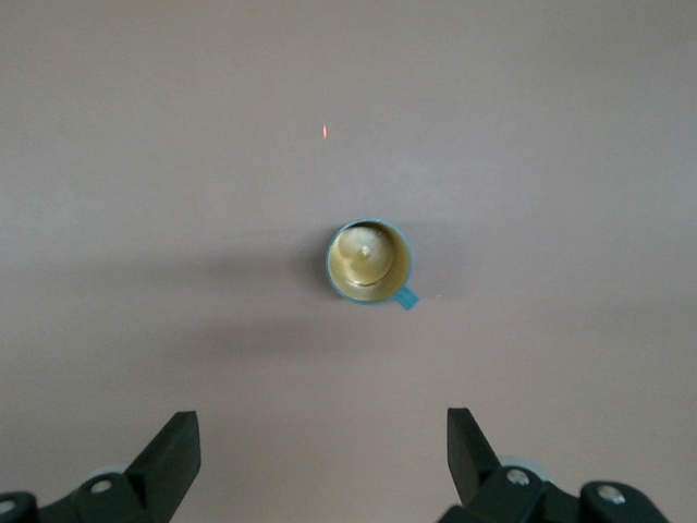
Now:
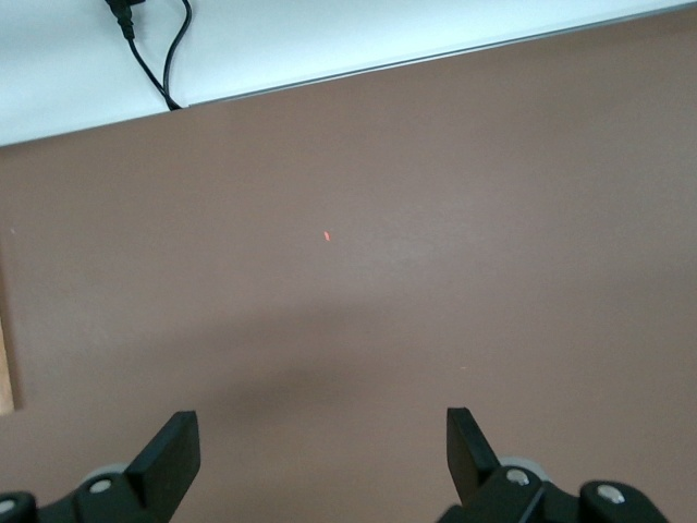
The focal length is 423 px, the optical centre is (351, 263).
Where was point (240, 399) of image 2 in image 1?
[203, 286]
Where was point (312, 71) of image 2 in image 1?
out of view
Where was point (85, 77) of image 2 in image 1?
out of view
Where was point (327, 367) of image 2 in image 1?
[300, 270]
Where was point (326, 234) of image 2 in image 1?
[324, 129]
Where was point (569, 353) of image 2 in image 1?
[548, 301]
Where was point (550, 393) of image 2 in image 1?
[520, 337]
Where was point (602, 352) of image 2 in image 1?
[582, 306]
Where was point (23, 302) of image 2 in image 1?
out of view
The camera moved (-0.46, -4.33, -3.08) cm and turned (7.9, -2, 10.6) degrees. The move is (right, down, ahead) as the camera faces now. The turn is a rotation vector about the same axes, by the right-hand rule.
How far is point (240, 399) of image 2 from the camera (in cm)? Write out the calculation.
In image 1: (203, 286)
Lens distortion: small
Corrected for the turn = (203, 286) rotated by (-7.9, 2, -10.6) degrees = (229, 370)
Parallax in y = 370 − 399 = -29 px
Pixels from centre = 370 − 263 = 107 px
Depth = (focal length × move down − pixels from centre × move ahead) / parallax = (423 × (-4.33) − 107 × (-3.08)) / (-29) = (-1831.59 − (-329.56)) / (-29) = -1502.03 / (-29) = 51.8 cm
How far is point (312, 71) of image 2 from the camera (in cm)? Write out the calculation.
In image 1: out of view, so can't triangulate
Depth ≈ 53.2 cm
